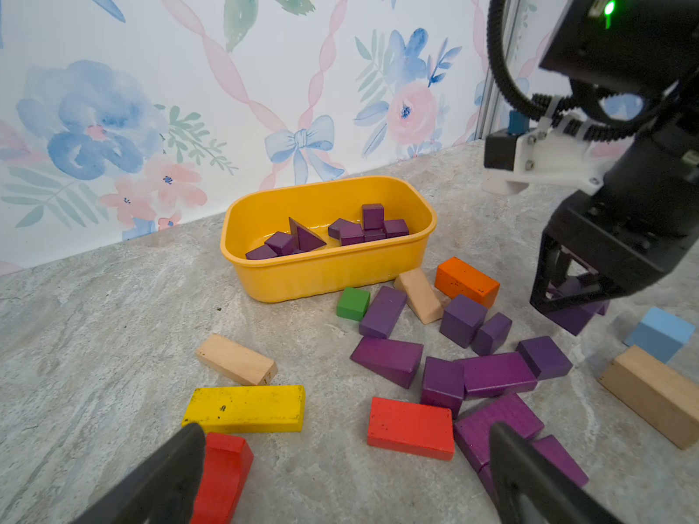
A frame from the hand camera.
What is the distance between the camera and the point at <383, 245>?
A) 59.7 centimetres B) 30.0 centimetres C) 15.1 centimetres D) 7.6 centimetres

B

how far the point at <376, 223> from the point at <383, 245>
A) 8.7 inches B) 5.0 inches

B

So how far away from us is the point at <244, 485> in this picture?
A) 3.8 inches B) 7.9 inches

B

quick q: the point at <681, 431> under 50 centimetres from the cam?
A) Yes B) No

A

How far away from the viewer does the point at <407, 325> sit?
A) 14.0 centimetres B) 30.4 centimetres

B

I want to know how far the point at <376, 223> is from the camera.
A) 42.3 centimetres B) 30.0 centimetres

A

